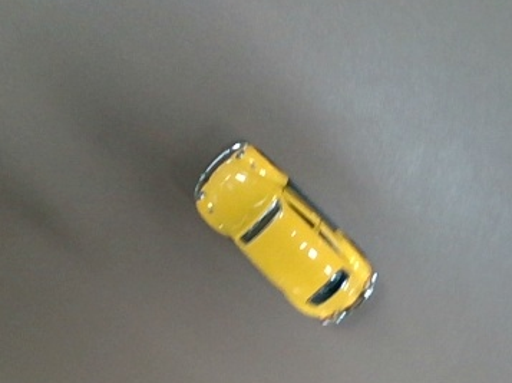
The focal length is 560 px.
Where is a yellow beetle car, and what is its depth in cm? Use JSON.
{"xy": [286, 234], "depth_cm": 28.0}
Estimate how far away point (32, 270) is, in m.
0.336
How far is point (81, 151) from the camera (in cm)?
31.5
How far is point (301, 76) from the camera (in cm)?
29.5
